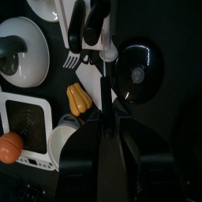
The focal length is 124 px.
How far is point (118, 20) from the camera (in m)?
0.257
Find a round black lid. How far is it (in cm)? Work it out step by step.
Location: (136, 71)
Endpoints: (111, 71), (163, 71)
Size in the image = 163 - 111 = 52 px
Physical size ~ 10.8 cm
Distance = focal length * physical size / size in the image = 124 * 10.8 / 52 = 25.8 cm
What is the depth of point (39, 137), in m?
0.331
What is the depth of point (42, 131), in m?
0.322
